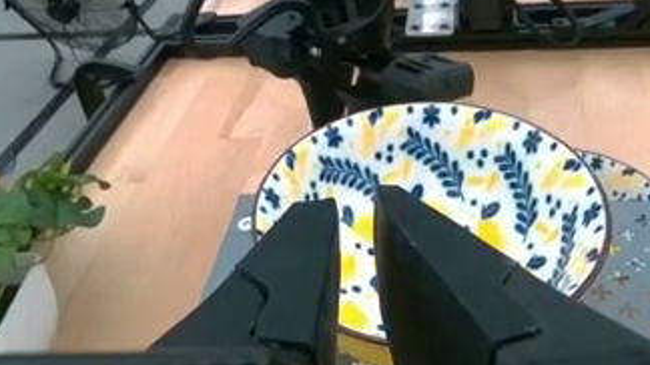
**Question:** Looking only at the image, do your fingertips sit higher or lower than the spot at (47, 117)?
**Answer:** lower

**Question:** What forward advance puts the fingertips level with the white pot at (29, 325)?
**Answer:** ~22.7 centimetres

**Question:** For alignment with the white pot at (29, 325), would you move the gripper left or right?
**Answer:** left

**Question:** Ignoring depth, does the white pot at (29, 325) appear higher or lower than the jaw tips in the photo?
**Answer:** lower

